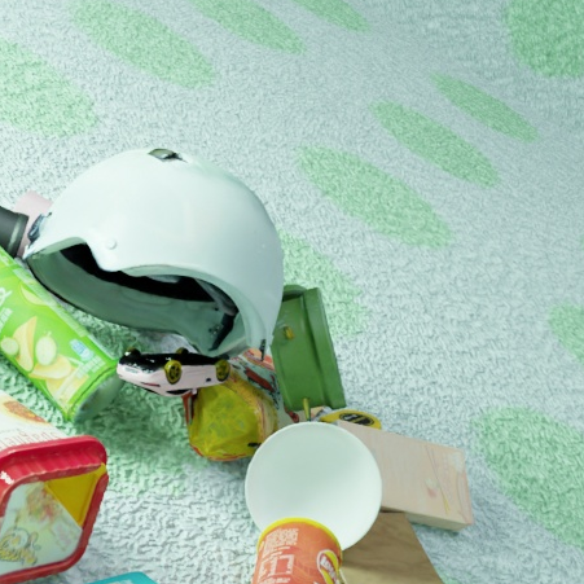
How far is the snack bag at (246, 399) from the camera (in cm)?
116.8
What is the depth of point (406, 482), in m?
1.157
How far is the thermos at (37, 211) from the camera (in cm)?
122.3
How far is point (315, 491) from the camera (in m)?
1.029
